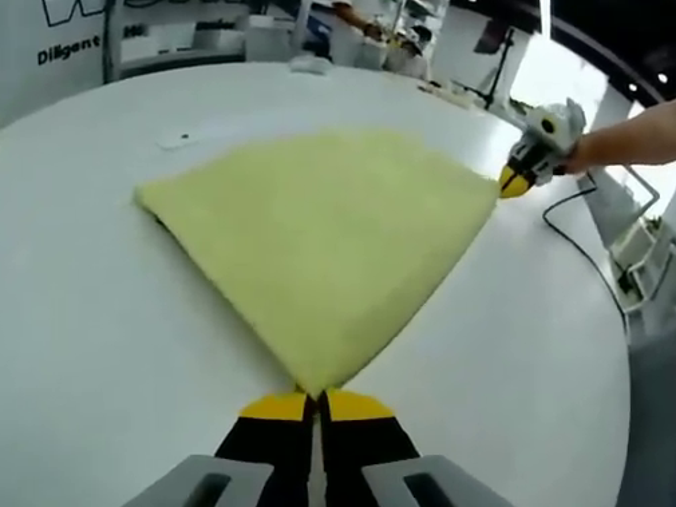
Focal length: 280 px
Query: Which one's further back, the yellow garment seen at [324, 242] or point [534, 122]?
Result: point [534, 122]
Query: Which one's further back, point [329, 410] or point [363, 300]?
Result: point [363, 300]
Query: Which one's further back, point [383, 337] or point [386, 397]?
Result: point [383, 337]
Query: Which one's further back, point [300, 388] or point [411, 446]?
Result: point [300, 388]
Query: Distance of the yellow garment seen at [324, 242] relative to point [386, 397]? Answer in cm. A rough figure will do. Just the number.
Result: 11
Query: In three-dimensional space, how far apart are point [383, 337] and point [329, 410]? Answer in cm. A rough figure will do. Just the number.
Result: 8
